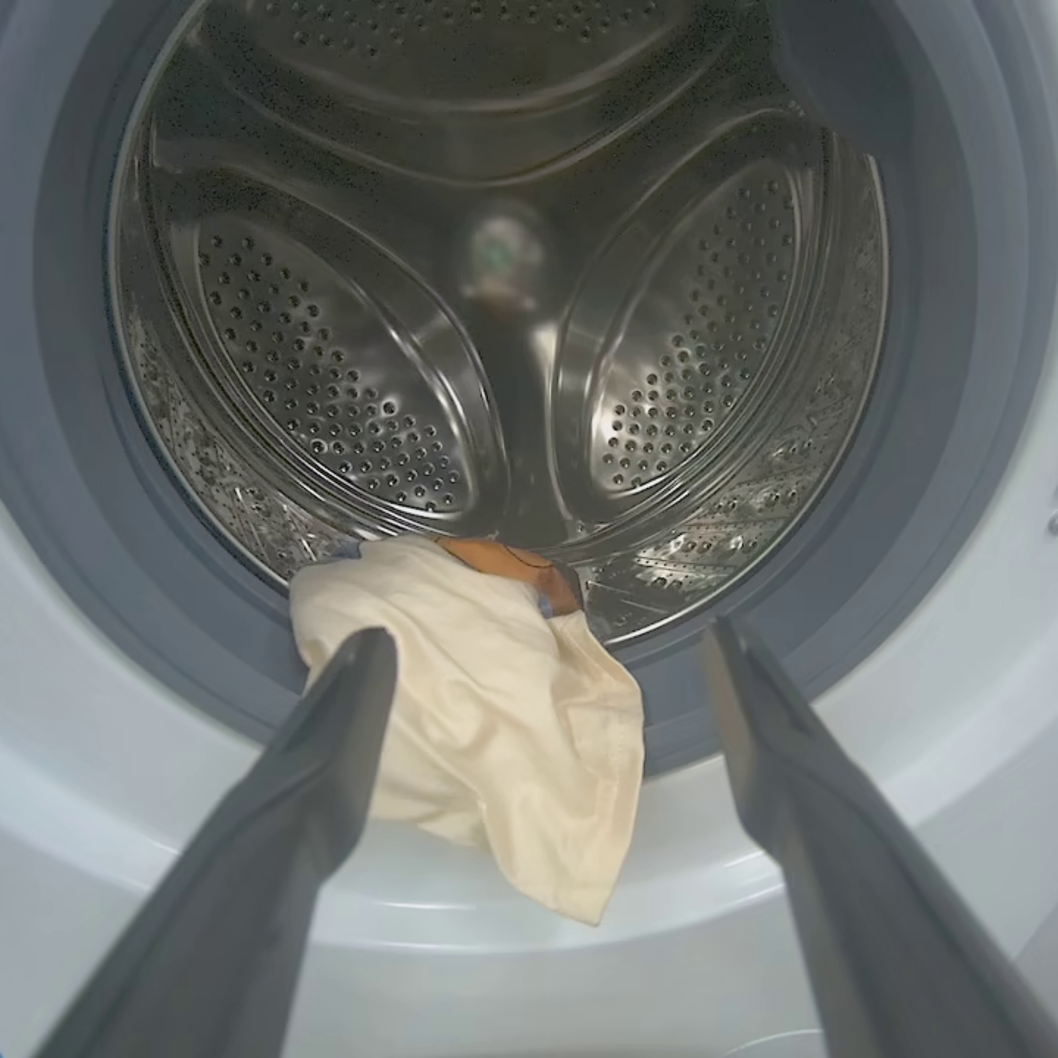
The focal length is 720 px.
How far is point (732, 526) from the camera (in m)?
0.58
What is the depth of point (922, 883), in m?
0.06
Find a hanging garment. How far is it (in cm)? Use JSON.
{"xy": [497, 735], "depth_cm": 27.7}
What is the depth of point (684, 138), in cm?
51.2
